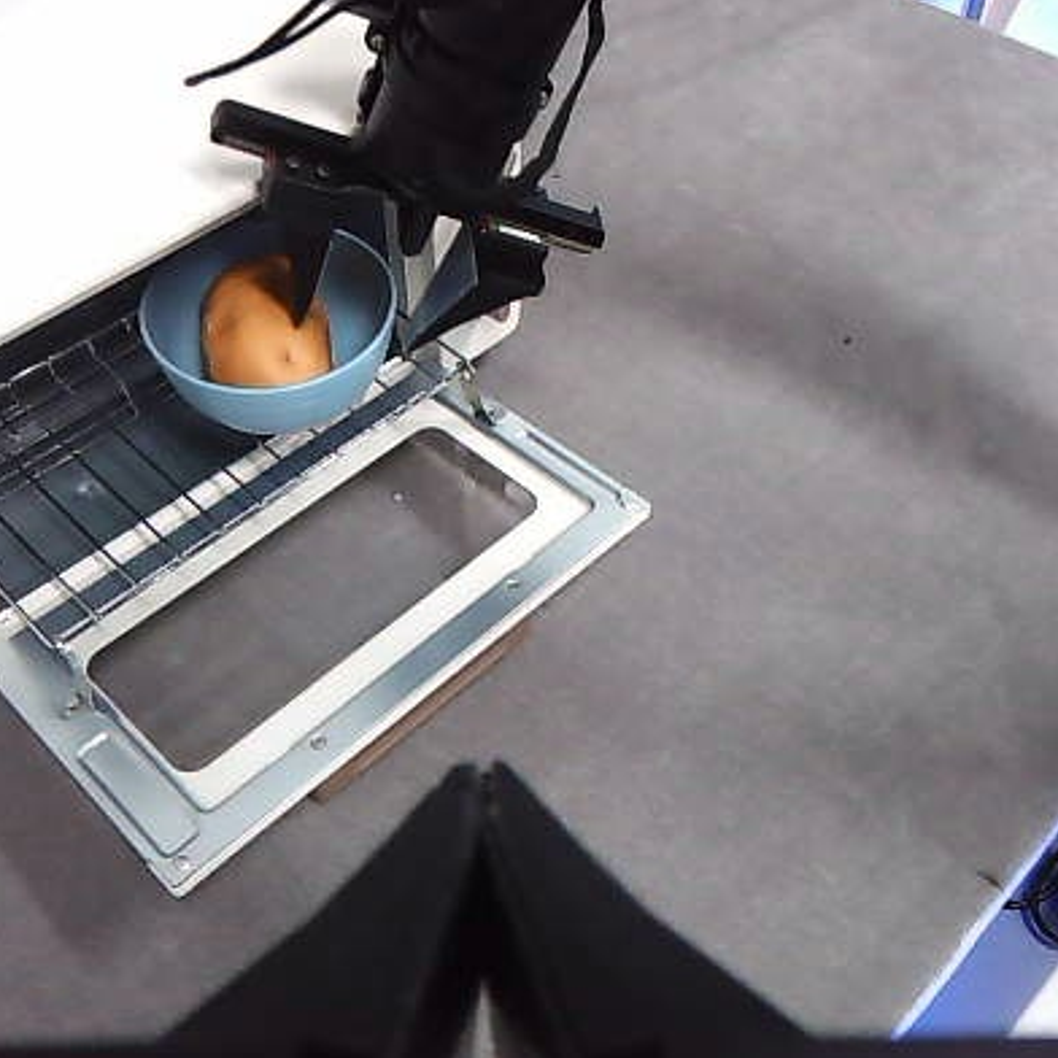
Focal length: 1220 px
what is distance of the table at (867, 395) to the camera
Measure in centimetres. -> 71.4 cm.
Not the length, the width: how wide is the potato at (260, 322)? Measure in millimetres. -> 60 mm.
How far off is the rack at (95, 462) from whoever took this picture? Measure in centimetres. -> 65.3 cm.
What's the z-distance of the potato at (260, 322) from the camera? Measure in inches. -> 23.1 in.
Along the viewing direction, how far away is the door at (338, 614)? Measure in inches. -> 24.8 in.
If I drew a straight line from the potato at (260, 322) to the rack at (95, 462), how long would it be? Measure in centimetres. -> 13.5 cm.
